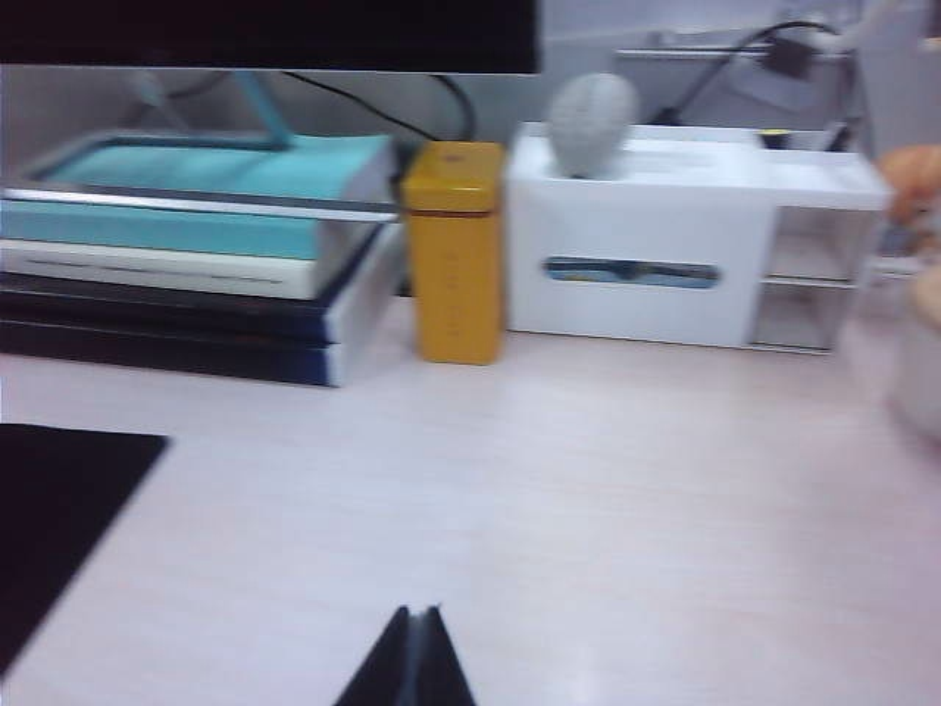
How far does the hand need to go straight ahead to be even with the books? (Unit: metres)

It's 0.38 metres.

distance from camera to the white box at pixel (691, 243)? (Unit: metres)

Maybe 0.44 metres.

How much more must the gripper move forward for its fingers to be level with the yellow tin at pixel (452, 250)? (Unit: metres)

The yellow tin: 0.34 metres.

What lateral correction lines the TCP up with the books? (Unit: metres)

Roughly 0.21 metres left for the books.

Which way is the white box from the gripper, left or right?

I'd say right.

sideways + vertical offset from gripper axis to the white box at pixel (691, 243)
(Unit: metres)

It's 0.14 metres right and 0.09 metres down in the gripper's frame.

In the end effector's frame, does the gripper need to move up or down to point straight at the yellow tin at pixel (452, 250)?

Move down.

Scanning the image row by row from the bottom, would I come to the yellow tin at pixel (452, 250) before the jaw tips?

No.

